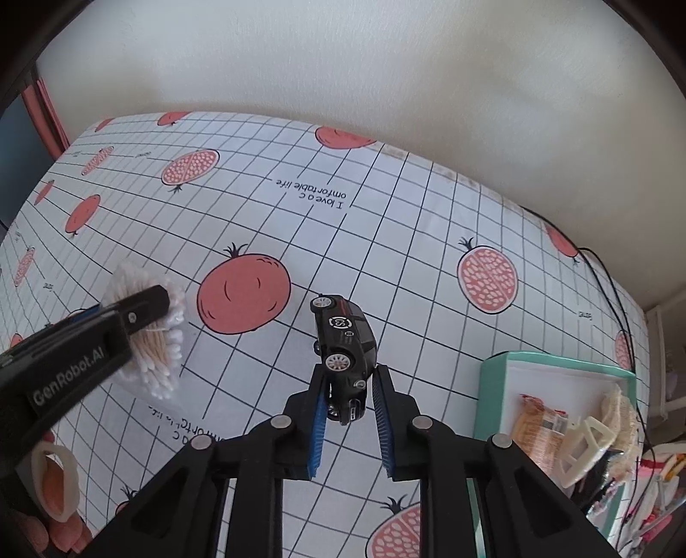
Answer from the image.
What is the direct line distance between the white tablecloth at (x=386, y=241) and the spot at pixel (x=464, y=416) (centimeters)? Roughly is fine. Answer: 15 centimeters
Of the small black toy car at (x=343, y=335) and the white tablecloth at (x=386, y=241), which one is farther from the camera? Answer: the white tablecloth
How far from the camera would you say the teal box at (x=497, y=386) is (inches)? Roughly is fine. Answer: 6 inches
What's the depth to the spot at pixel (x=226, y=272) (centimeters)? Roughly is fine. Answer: 18 centimeters
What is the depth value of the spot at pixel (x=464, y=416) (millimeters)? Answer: 160 millimeters
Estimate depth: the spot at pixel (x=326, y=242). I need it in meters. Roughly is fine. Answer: 0.20 meters
